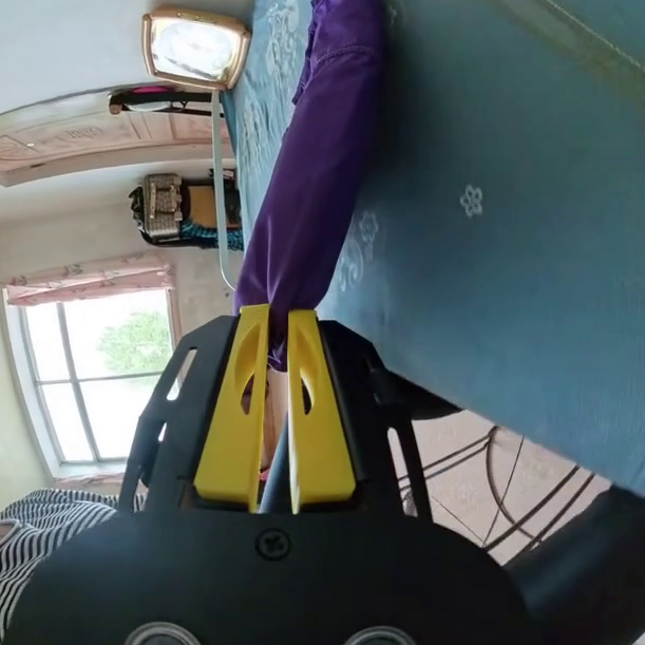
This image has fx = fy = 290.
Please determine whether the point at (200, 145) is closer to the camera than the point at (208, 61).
nope

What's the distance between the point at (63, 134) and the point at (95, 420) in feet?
about 12.2 ft

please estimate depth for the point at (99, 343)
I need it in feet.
about 10.1 ft

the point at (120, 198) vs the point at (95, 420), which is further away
the point at (95, 420)

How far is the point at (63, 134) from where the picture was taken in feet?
about 3.8 ft

